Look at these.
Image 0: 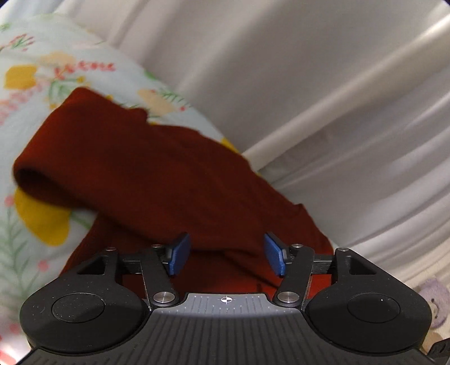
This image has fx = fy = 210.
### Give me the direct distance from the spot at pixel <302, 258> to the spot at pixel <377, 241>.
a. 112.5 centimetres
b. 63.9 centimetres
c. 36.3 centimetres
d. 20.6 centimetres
b.

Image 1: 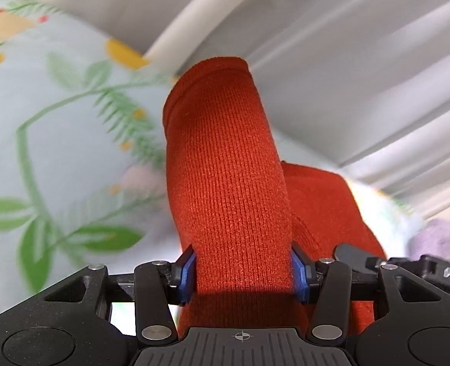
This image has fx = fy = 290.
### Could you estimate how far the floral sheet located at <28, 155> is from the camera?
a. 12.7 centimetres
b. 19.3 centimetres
b.

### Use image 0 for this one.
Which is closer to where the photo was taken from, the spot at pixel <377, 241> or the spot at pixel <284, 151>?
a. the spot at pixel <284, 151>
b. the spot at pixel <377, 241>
a.

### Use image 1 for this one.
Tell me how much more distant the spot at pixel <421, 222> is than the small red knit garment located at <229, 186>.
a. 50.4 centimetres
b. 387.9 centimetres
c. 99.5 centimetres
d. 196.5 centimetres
a.

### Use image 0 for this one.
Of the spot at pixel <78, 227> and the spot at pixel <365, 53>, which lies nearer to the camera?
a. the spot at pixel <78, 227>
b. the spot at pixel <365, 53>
a.

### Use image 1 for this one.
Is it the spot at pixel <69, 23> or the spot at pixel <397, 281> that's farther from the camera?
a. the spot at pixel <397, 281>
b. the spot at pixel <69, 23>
b.

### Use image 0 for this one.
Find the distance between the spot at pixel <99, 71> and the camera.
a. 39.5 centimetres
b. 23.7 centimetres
b.

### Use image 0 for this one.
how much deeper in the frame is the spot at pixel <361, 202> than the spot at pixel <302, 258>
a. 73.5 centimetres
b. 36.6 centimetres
b.

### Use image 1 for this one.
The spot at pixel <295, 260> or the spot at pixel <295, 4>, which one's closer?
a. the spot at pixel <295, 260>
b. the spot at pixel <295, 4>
a.

